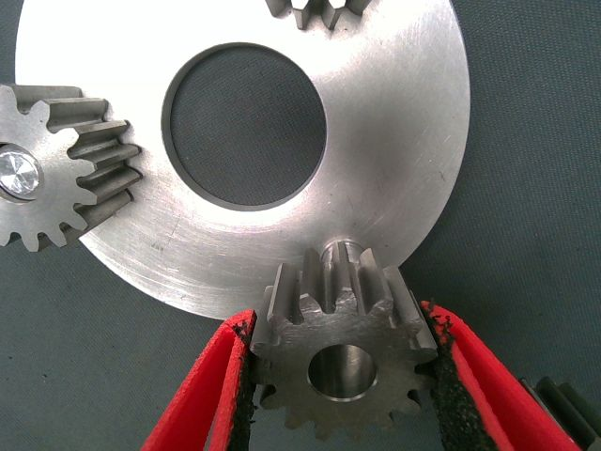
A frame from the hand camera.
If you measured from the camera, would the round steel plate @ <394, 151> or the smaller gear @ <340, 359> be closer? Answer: The smaller gear
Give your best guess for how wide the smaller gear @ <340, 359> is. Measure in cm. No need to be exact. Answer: Approx. 4 cm
